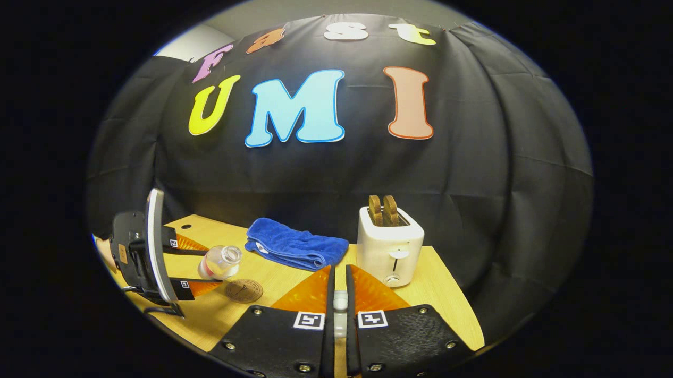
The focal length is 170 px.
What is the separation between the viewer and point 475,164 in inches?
15.98

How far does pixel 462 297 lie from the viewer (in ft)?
0.730

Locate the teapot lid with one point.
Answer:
(340, 302)

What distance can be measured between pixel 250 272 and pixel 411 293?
40.2 centimetres

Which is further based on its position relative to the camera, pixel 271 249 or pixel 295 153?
pixel 295 153

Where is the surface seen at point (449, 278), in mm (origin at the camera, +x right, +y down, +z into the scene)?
(292, 260, 304)

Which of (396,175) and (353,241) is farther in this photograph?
(353,241)

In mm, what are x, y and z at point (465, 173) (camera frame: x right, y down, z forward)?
(417, -60, 430)

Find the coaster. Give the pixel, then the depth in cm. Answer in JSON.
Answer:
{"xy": [244, 291], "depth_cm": 27.1}

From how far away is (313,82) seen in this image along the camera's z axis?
460 millimetres

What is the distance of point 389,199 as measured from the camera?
1.253 ft

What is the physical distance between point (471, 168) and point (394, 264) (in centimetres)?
42.5

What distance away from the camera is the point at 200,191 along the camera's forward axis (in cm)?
60.4

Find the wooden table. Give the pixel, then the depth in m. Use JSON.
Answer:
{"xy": [423, 288], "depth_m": 0.296}

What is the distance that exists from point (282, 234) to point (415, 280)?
1.458 feet

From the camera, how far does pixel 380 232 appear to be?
0.302m

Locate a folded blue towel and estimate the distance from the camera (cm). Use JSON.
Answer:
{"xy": [295, 247], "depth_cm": 46.9}

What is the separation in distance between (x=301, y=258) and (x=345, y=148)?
0.375 metres

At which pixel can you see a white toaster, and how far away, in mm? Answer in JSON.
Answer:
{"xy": [390, 246], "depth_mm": 285}

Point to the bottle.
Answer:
(220, 260)

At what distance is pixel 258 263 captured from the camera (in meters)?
0.405

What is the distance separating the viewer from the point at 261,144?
526 mm

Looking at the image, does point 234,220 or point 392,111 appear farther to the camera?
point 234,220
